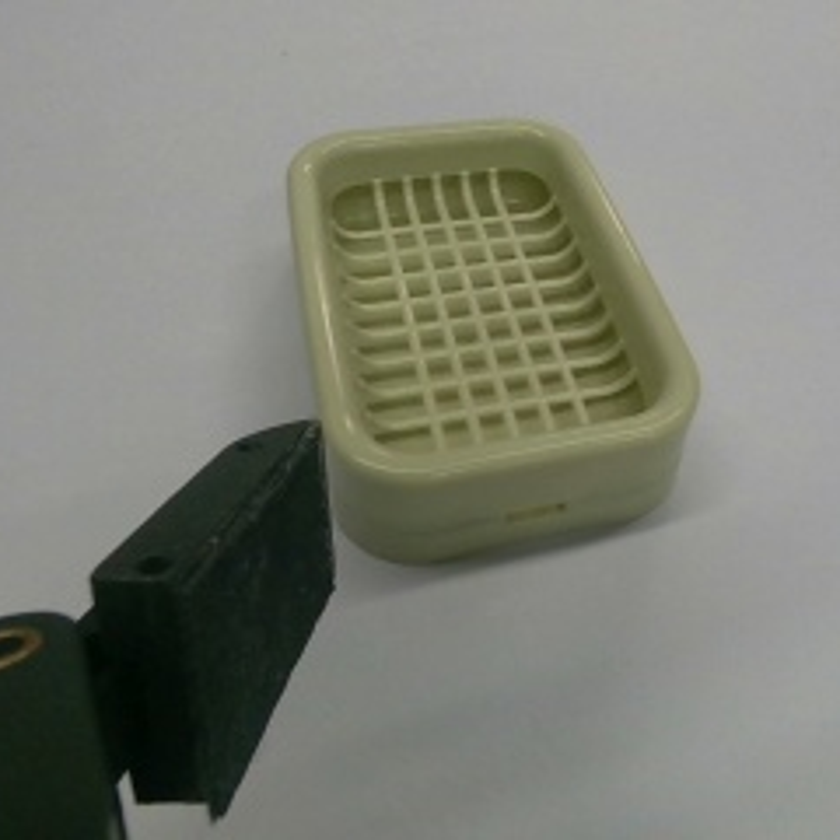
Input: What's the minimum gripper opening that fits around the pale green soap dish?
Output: 0.084 meters
